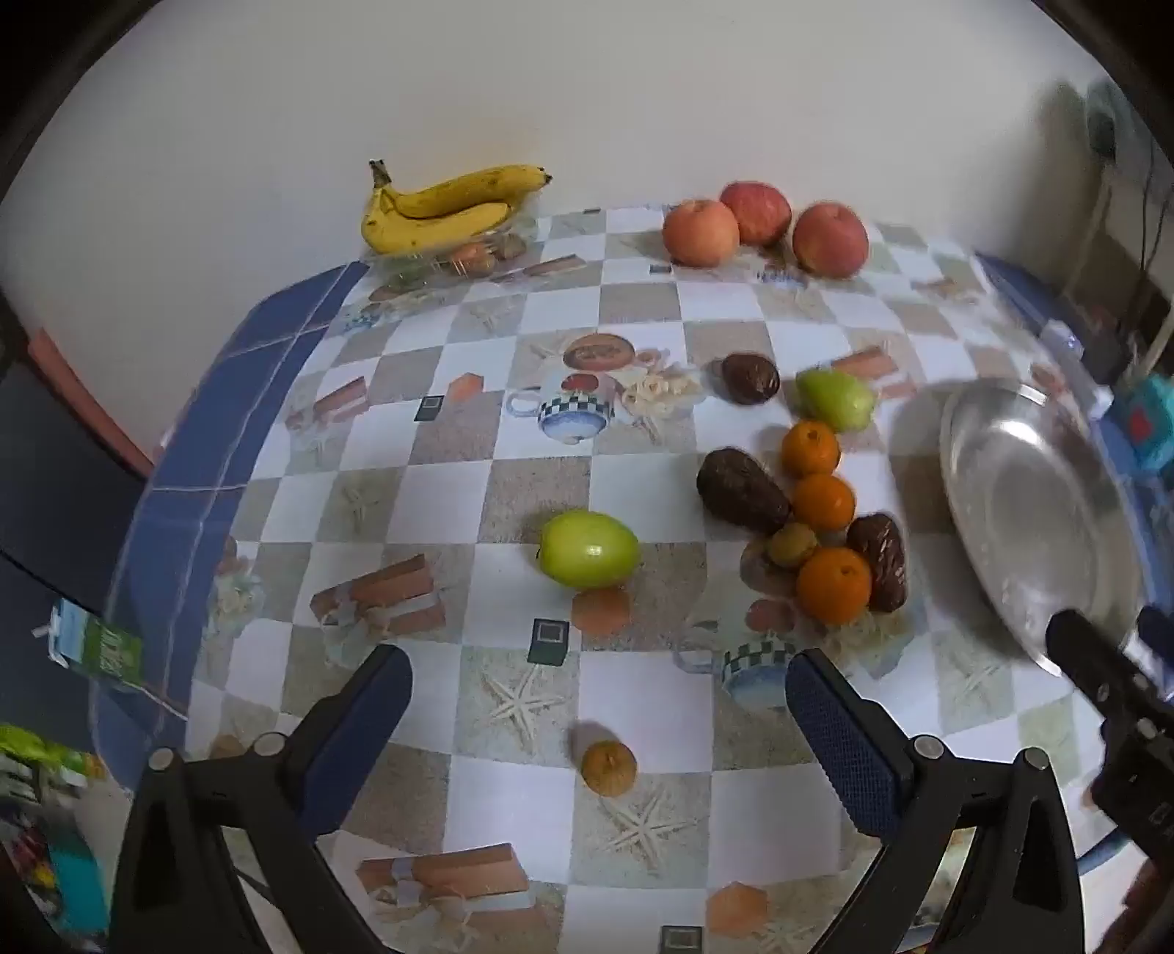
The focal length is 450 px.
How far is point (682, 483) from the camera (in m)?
0.240
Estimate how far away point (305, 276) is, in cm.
35.5
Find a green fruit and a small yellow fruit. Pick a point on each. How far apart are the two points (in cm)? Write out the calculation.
Green fruit: pixel (585, 551), depth ≈ 19.7 cm
Small yellow fruit: pixel (792, 544), depth ≈ 20.5 cm
Offset in the image plane ≈ 10.1 cm
Depth offset = 20.5 - 19.7 = 0.8 cm
Distance = sqrt(offset in the image plane^2 + depth offset^2) = sqrt(10.1^2 + 0.8^2) = 10.1 cm
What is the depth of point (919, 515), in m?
0.231
